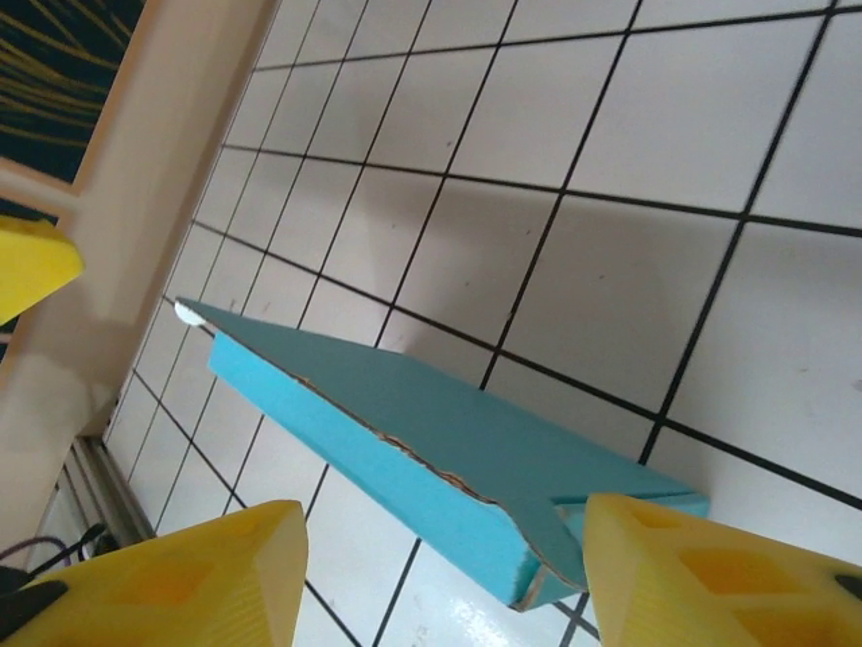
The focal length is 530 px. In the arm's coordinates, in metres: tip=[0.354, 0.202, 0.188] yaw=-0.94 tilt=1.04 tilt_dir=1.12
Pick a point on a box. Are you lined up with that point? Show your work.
Box: at (446, 445)
Where the gripper would land if lowered straight down: (575, 531)
Error right in the image ≈ -0.043 m
Error up in the image ≈ 0.028 m
Image right, in the arm's axes = (cos(yaw), sin(yaw)) = (cos(-0.94), sin(-0.94)) = (0.590, -0.808)
Image up, in the arm's axes = (-sin(yaw), cos(yaw)) = (0.808, 0.590)
Move = error right * image right + error up * image up = -0.043 * (0.590, -0.808) + 0.028 * (0.808, 0.590) = (-0.003, 0.051) m
Target = tip + move = (0.354, 0.202) + (-0.003, 0.051) = (0.351, 0.253) m
Distance to move = sqrt((-0.003)^2 + 0.051^2) = 0.051 m
Lined up (within 0.02 m)? 0.051 >= 0.02, so no
